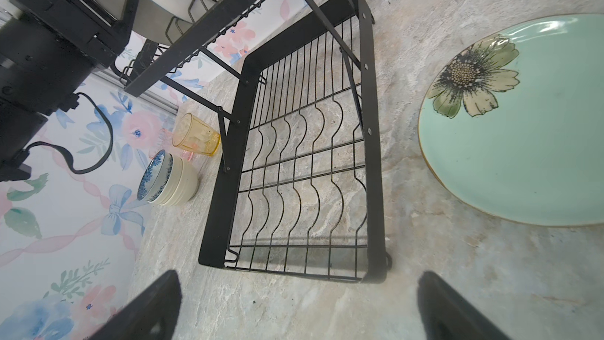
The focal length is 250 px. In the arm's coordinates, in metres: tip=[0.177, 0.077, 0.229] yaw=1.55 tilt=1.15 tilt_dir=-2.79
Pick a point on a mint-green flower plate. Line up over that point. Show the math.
Mint-green flower plate: at (557, 136)
Where the gripper would land: (437, 294)
Offset right in the image: about 0.136 m
Offset up in the image: about 0.115 m
Image right, in the arm's axes = (cos(yaw), sin(yaw)) = (cos(1.55), sin(1.55)) = (0.021, 1.000)
Image up, in the arm's axes = (-sin(yaw), cos(yaw)) = (-1.000, 0.021)
Move = offset right * image right + offset up * image up = 0.136 * (0.021, 1.000) + 0.115 * (-1.000, 0.021) = (-0.112, 0.138) m
Goal = tip + move = (0.177, 0.077) + (-0.112, 0.138) = (0.065, 0.215) m
Length of the move = sqrt((-0.112)^2 + 0.138^2) = 0.178 m
Lined up to begin with (within 0.02 m)? 0.178 >= 0.02, so no
